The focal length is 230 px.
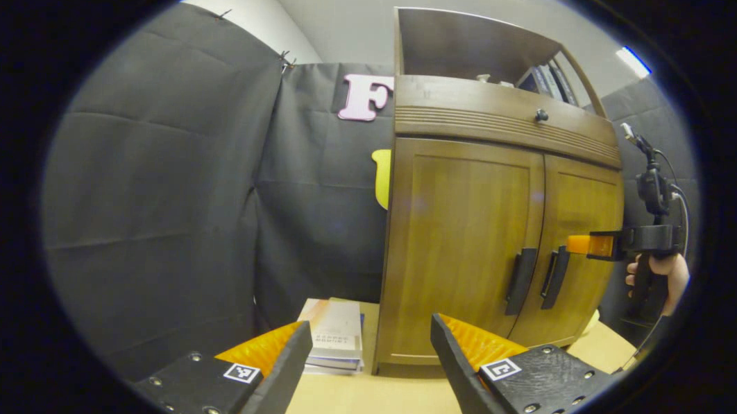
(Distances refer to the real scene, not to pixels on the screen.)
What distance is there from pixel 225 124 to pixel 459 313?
1033mm

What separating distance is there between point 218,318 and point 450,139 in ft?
3.236

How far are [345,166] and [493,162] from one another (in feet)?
2.383

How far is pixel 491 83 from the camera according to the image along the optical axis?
0.344m

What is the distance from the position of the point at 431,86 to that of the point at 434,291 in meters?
0.451

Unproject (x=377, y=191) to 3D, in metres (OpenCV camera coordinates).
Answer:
(0.038, -0.081, 0.979)

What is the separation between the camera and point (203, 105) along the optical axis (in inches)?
22.61

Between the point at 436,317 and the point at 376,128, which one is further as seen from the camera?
the point at 376,128

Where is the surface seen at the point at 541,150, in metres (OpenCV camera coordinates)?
(0.344, -0.132, 0.329)

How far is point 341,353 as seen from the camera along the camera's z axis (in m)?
0.415

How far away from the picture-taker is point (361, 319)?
0.658 meters

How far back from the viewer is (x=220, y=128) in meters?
0.678

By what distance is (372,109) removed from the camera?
1.030 metres

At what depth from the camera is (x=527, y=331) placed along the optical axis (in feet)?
1.094

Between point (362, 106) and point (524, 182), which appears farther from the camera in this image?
point (362, 106)

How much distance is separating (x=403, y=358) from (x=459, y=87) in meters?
0.673

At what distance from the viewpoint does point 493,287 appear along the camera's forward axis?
0.354 metres

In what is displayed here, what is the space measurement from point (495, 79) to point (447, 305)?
0.964m

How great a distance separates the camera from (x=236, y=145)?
2.525ft

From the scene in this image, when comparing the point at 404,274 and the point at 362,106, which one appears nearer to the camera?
the point at 404,274

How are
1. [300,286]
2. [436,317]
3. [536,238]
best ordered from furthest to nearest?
1. [300,286]
2. [536,238]
3. [436,317]

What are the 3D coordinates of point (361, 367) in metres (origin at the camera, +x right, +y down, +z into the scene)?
(-0.018, 0.476, 0.439)

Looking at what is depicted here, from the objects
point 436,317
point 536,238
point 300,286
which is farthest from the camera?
point 300,286
